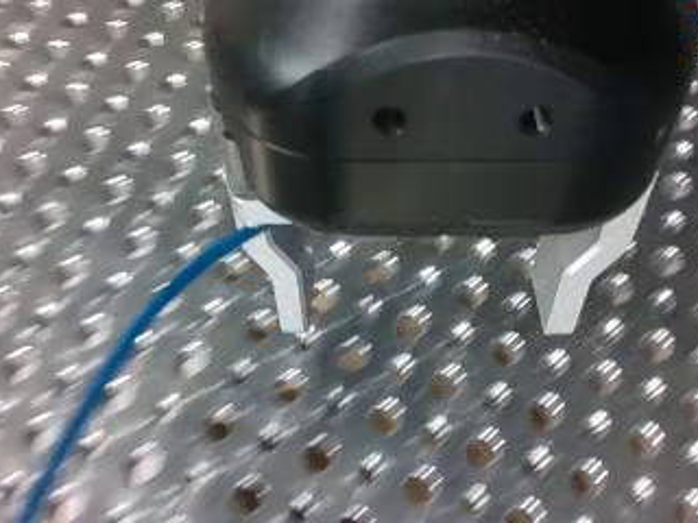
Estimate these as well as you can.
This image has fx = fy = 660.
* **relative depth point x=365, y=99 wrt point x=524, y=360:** -4.4 inches
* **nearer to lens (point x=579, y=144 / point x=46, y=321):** Point x=579, y=144
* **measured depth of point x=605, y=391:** 7.3 inches
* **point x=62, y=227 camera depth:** 7.9 inches
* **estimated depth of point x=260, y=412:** 7.0 inches
